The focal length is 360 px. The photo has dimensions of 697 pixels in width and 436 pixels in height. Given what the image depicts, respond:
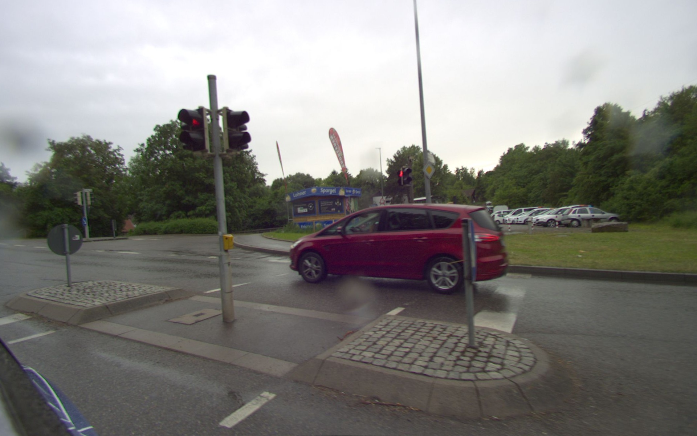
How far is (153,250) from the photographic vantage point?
17.5 m

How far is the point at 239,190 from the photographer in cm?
4530

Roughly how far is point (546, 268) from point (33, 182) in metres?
44.4

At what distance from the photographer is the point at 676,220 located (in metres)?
20.5

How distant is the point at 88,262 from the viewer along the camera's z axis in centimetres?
1318

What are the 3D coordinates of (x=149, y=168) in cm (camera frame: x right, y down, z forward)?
(-2054, -500, 3838)

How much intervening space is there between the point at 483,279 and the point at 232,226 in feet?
148

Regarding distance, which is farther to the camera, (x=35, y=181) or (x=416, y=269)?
(x=35, y=181)

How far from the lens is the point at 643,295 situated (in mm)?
7186

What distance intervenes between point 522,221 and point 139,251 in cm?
1740

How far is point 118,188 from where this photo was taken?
44.2 m

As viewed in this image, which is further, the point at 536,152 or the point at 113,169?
the point at 536,152

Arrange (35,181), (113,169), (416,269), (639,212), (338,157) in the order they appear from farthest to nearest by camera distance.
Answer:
1. (113,169)
2. (35,181)
3. (639,212)
4. (338,157)
5. (416,269)

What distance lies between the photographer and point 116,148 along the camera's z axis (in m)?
51.6

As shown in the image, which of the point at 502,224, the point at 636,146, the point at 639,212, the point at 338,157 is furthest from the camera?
the point at 636,146

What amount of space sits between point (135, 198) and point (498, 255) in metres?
49.5

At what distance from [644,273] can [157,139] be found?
42606 millimetres

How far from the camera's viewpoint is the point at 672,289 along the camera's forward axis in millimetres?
6926

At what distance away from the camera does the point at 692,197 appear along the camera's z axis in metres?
22.1

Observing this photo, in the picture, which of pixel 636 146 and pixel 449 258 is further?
pixel 636 146

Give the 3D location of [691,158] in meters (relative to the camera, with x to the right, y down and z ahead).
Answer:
(20.68, -3.32, 21.50)

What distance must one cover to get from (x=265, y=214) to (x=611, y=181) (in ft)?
134

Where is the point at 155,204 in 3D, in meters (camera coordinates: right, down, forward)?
(-20.60, -1.38, 39.82)
